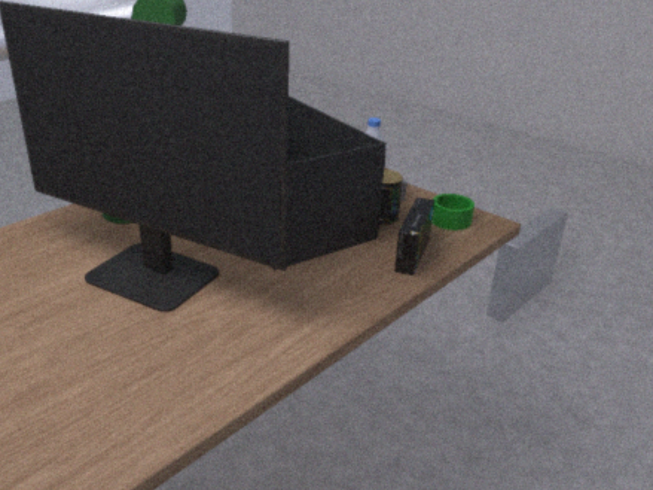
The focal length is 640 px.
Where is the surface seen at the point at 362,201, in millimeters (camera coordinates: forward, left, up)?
(1326, -74, 89)

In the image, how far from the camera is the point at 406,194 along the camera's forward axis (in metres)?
1.61

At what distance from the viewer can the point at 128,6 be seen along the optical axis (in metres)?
1.21

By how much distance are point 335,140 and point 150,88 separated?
20.08 inches

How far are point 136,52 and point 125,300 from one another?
17.37 inches

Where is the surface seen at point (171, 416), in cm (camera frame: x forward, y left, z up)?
(91.5, 22.2, -24.6)

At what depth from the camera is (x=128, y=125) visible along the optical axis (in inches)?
42.73

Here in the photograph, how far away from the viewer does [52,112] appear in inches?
45.79

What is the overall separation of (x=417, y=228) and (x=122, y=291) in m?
0.57

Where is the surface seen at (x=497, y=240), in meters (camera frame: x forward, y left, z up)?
(1.421, -0.374, 0.010)

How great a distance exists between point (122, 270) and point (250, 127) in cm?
44.9

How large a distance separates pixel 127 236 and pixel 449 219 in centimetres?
71.1

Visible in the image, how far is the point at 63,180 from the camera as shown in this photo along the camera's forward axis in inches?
48.54

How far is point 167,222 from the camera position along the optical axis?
3.746 feet

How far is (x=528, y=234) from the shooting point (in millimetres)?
2660

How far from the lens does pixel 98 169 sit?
1.17 metres

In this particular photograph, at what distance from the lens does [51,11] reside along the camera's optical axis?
1058 mm

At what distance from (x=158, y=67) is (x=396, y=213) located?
2.151ft
